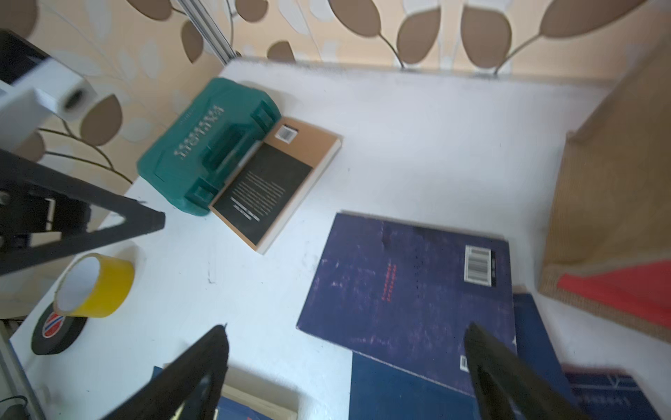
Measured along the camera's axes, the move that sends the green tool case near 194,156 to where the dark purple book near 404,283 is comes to 0.34 m to the right, 0.17 m down and 0.17 m back.
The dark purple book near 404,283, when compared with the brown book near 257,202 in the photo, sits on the right.
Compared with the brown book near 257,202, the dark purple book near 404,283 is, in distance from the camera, closer.
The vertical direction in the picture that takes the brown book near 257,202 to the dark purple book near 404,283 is down.
